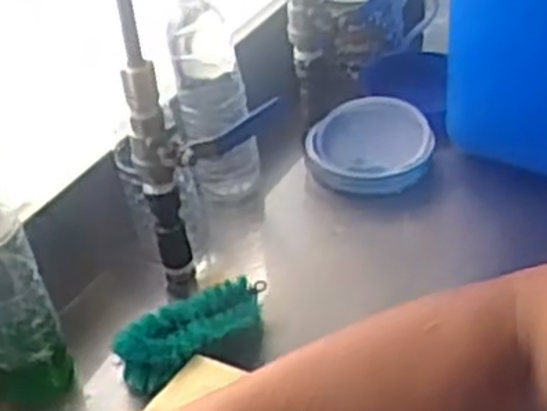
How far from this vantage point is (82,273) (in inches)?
36.18

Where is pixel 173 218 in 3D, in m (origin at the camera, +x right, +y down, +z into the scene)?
(-0.081, 0.011, 0.771)

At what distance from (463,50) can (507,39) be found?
64mm

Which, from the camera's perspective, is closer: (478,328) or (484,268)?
(478,328)

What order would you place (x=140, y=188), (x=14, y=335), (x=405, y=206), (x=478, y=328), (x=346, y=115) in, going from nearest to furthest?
(x=478, y=328) → (x=14, y=335) → (x=140, y=188) → (x=405, y=206) → (x=346, y=115)

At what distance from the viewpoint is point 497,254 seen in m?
0.84

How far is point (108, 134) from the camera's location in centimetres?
82.2

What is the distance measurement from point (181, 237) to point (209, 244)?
103mm

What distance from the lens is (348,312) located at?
846mm

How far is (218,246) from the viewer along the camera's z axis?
891 millimetres

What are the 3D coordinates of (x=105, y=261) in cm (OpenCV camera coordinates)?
(-16.1, 5.4, 91.1)

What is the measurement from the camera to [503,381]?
0.41 metres

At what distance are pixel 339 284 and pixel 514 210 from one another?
170 millimetres

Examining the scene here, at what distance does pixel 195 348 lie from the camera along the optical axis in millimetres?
708

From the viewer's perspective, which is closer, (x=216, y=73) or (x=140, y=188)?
(x=140, y=188)

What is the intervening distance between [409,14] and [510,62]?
0.967 ft

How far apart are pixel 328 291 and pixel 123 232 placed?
0.19 meters

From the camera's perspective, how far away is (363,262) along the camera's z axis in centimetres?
85.0

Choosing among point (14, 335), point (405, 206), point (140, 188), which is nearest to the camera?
point (14, 335)

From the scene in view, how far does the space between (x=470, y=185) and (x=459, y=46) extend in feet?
0.41

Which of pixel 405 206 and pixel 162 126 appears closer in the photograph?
pixel 162 126

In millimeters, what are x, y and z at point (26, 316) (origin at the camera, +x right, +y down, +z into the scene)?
(-177, 80, 680)

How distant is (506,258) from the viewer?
2.775 ft
